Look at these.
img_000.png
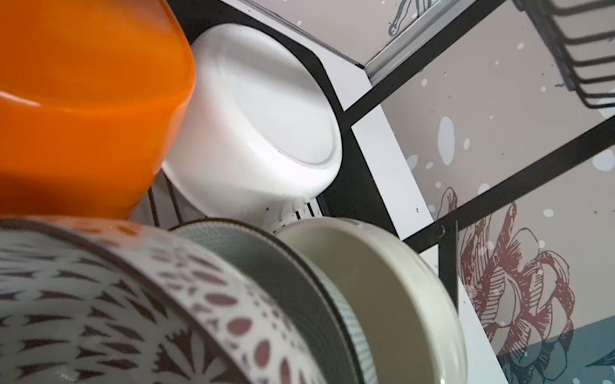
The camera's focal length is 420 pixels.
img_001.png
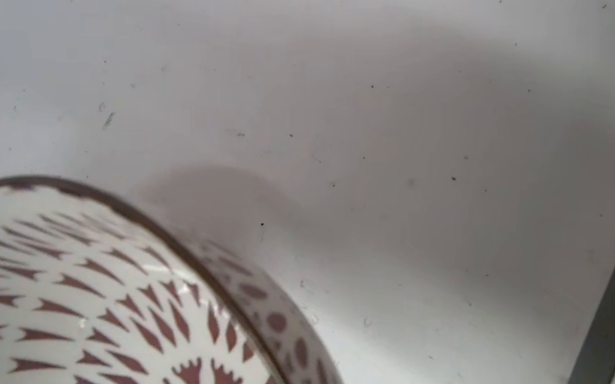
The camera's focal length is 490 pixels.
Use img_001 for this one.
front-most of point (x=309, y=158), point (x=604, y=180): Point (x=604, y=180)
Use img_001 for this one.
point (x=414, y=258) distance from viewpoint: 24 centimeters
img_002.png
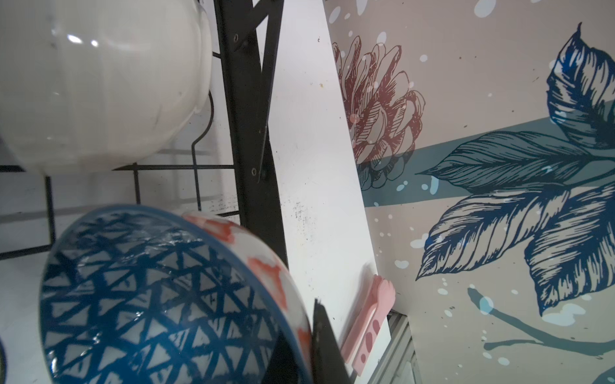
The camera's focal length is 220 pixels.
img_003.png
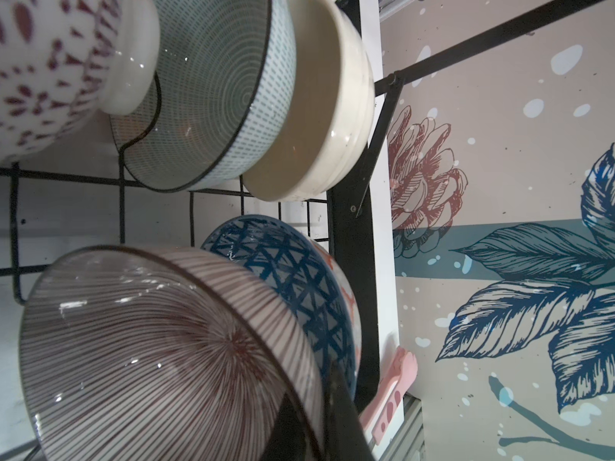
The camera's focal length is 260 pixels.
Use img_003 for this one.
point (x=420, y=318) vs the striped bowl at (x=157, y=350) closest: The striped bowl at (x=157, y=350)
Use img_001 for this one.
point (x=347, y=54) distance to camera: 28 centimeters
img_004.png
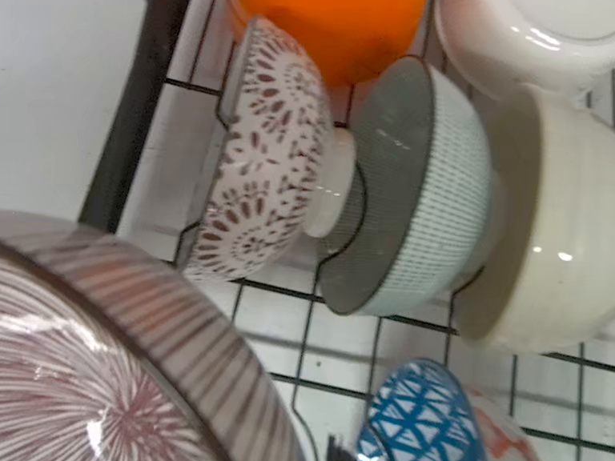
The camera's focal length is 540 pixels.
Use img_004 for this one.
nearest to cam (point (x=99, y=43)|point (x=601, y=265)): Point (x=601, y=265)
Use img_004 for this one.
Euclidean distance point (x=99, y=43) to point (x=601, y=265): 28 centimeters
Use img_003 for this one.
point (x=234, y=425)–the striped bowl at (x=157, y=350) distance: 5 centimeters
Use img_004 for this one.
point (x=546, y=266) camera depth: 19 centimeters
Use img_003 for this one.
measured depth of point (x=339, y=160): 14 centimeters
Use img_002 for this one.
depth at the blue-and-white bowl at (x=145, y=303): 12 centimeters
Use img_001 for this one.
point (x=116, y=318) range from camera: 13 centimeters
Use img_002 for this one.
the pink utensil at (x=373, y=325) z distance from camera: 30 centimeters
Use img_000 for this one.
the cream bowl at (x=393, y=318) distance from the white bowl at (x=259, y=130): 10 centimeters
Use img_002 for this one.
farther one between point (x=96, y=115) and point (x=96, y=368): Point (x=96, y=368)
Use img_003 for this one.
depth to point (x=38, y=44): 6 centimeters
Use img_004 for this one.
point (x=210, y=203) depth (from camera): 19 centimeters
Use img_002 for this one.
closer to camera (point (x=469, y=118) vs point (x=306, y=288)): Point (x=306, y=288)
